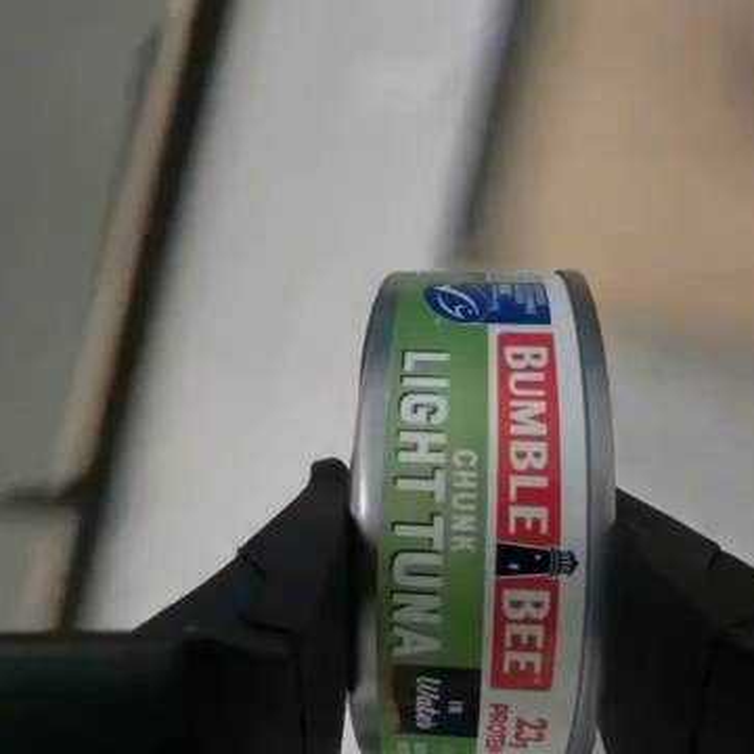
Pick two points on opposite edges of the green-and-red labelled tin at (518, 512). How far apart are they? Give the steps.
Actual size ≈ 3.2 cm
Opposite edges: (350, 512), (612, 512)
Size in pixels = 612 − 350 = 262 px
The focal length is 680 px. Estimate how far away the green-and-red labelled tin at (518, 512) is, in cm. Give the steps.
Depth = focal length × actual size / size in pixels = 680 × 3.2 / 262 = 8.3 cm
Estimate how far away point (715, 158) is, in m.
0.216
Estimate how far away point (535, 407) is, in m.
0.089
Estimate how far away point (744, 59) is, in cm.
21.6
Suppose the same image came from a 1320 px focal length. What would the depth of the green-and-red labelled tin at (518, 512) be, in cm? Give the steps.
Depth = focal length × actual size / size in pixels = 1320 × 3.2 / 262 = 16.1 cm
